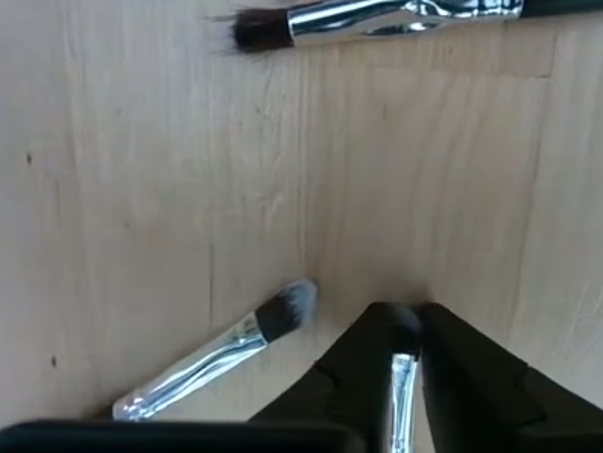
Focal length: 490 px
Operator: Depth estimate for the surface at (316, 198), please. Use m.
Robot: 0.091 meters.
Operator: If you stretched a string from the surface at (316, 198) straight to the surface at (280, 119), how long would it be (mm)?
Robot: It comes to 15 millimeters.
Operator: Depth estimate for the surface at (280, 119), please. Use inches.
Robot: The camera is 3.5 inches from the surface at (280, 119).
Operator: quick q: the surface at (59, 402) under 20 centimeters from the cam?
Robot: yes
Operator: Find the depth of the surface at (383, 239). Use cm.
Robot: Its depth is about 9.2 centimeters.
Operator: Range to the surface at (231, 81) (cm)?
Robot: 8.7 centimeters from the camera.
